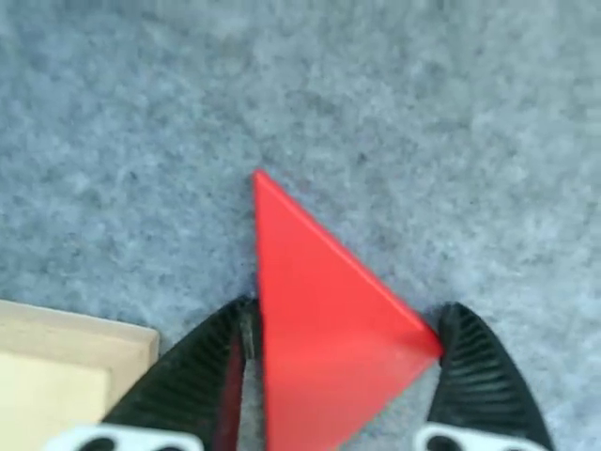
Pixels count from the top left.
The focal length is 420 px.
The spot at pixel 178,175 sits 10.9 cm from the camera.
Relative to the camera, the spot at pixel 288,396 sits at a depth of 11.4 cm.
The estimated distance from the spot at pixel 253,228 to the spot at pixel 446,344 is 5.6 cm.
